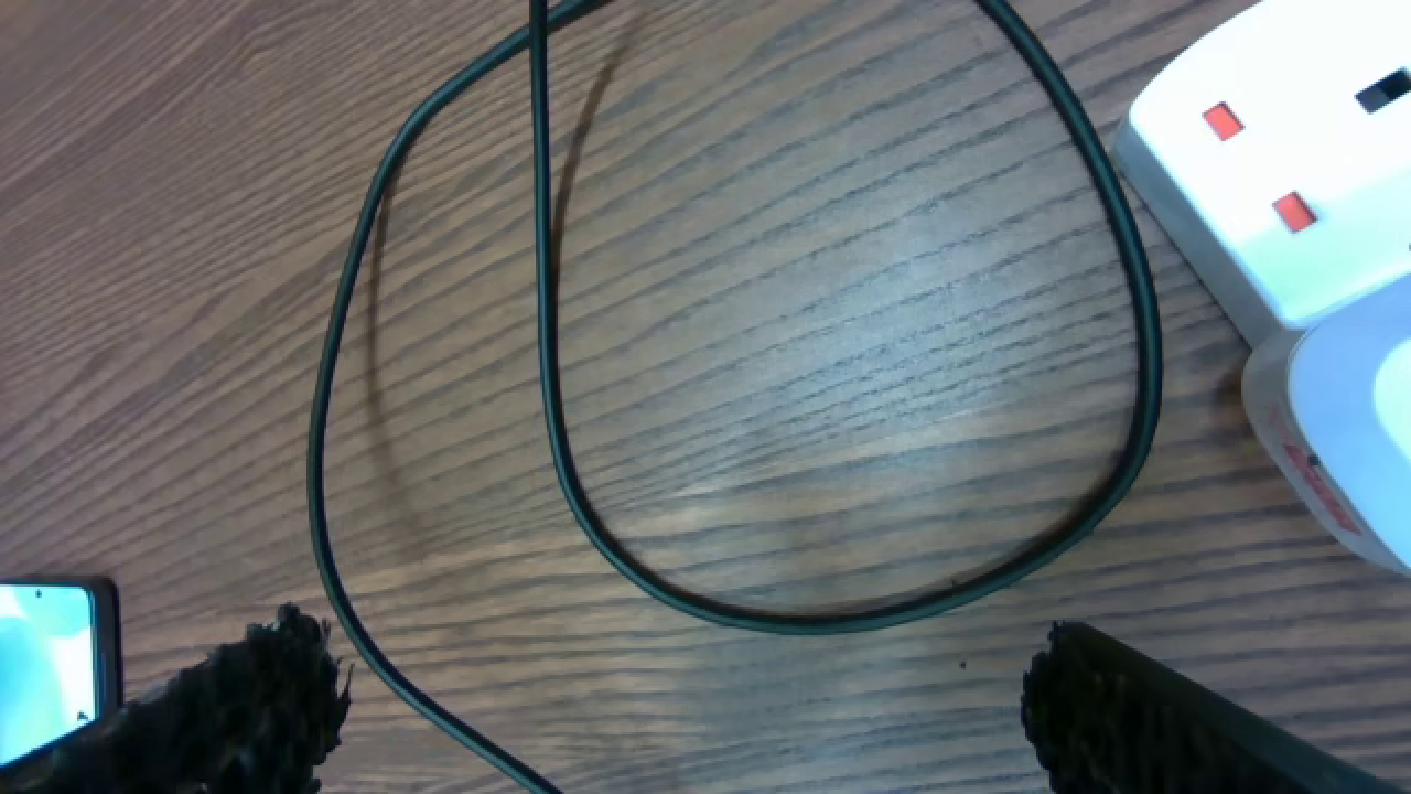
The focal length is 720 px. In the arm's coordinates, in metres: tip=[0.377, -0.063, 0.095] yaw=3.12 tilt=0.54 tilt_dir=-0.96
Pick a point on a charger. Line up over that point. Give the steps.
Charger: pixel (1262, 146)
Going straight down, the gripper lands at: (829, 525)
Offset right in the picture ≈ 0.087 m
Offset up in the picture ≈ 0.084 m
Picture right, in the arm's axes = (cos(yaw), sin(yaw)) = (cos(3.12), sin(3.12)) = (-1.000, 0.022)
Picture up, in the arm's axes = (-sin(yaw), cos(yaw)) = (-0.022, -1.000)
Move = offset right × picture right + offset up × picture up = 0.087 × (-1.000, 0.022) + 0.084 × (-0.022, -1.000) = (-0.089, -0.082) m
New position = tip + move = (0.377, -0.063) + (-0.089, -0.082) = (0.288, -0.145) m
Distance to move = √((-0.089)² + (-0.082)²) = 0.121 m
Lined up before the move (within 0.02 m)? 0.121 ≥ 0.02, so no
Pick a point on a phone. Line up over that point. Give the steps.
Phone: pixel (60, 653)
Going straight down, the gripper lands at: (829, 525)
Offset right in the picture ≈ -0.319 m
Offset up in the picture ≈ -0.077 m
Picture right, in the arm's axes = (cos(yaw), sin(yaw)) = (cos(3.12), sin(3.12)) = (-1.000, 0.022)
Picture up, in the arm's axes = (-sin(yaw), cos(yaw)) = (-0.022, -1.000)
Move = offset right × picture right + offset up × picture up = -0.319 × (-1.000, 0.022) + (-0.077) × (-0.022, -1.000) = (0.321, 0.070) m
New position = tip + move = (0.377, -0.063) + (0.321, 0.070) = (0.698, 0.007) m
Distance to move = √(0.321² + 0.070²) = 0.329 m
Lined up before the move (within 0.02 m)? 0.329 ≥ 0.02, so no
